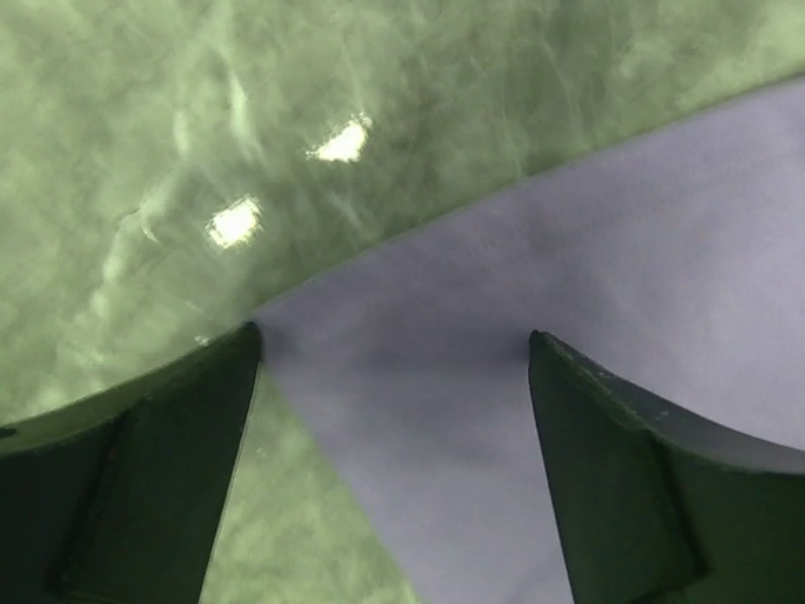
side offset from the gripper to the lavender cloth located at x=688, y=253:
Right 8.1 centimetres
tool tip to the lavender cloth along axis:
1.8 centimetres
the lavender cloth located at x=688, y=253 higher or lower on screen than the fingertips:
Higher
